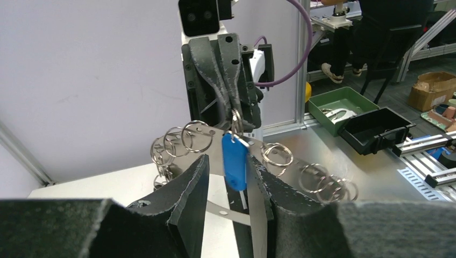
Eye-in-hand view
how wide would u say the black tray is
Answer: 13.2cm
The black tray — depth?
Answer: 80.0cm
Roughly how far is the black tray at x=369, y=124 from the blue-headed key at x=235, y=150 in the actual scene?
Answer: 79.9cm
